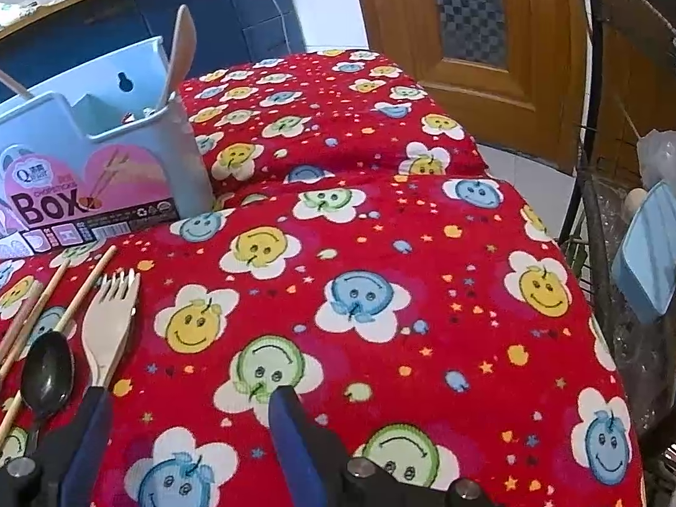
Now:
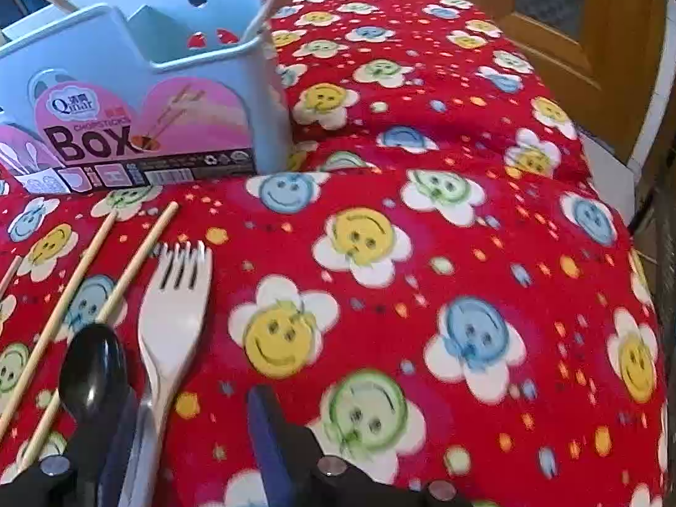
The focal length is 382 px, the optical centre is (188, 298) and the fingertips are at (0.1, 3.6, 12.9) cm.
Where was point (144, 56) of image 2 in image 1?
[82, 130]
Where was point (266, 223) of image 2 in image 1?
[183, 251]
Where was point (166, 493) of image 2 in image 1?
[104, 458]
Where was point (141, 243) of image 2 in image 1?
[87, 278]
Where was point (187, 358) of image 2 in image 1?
[119, 351]
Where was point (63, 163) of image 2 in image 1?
[27, 227]
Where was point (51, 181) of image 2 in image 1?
[17, 245]
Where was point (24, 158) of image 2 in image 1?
out of view
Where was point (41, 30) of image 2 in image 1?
[5, 115]
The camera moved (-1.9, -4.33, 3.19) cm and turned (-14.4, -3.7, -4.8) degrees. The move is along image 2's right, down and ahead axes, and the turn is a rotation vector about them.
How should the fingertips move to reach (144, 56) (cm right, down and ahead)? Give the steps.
In image 1: (82, 130)
Lens distortion: too large to triangulate
Depth ≈ 13.6 cm
Right of the camera ≈ -1.8 cm
Down from the camera ≈ -10.1 cm
From the fingertips = (right, down, depth) - fingertips = (-1.8, -10.1, 13.6) - (0.1, 3.6, 12.9) = (-1.9, -13.7, 0.7) cm
Between the fingers? no
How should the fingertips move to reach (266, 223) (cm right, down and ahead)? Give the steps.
In image 1: (183, 251)
Lens distortion: small
Without the rotation = (183, 251) rotated by (14.4, 3.7, 4.8) degrees = (217, 149)
Parallax in y = 149 - 223 = -74 px
Pixels from centre = 149 - 298 = -149 px
Depth = (focal length · move down - pixels from centre · move ahead) / parallax = (382 · (-4.33) - (-149) · 3.19) / (-74) = (-1654.06 - (-475.31)) / (-74) = -1178.75 / (-74) = 15.9 cm
Right of the camera = (x - centre x) · depth / focal length = (266 - 188) · 15.9 / 382 = 3.2 cm
Down from the camera = (y - centre y) · depth / focal length = (223 - 298) · 15.9 / 382 = -3.1 cm
From the fingertips = (right, down, depth) - fingertips = (3.2, -3.1, 15.9) - (0.1, 3.6, 12.9) = (3.1, -6.7, 3.0) cm
Between the fingers? no
